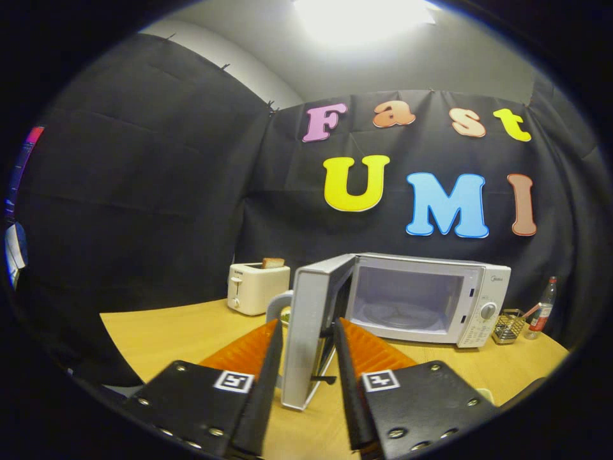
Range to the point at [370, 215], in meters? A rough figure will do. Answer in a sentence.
The range from the camera to the point at [370, 215] is 0.85 m.

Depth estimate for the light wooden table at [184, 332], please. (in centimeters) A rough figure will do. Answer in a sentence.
In this image, the depth of the light wooden table at [184, 332] is roughly 40 cm.

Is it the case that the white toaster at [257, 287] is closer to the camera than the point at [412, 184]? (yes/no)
Yes.

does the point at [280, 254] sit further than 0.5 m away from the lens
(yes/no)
Yes.

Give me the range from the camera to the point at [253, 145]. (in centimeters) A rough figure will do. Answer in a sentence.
From where the picture was taken, the point at [253, 145] is about 113 cm away.

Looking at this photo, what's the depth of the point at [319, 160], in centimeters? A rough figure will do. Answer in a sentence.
The estimated depth of the point at [319, 160] from the camera is 102 cm.

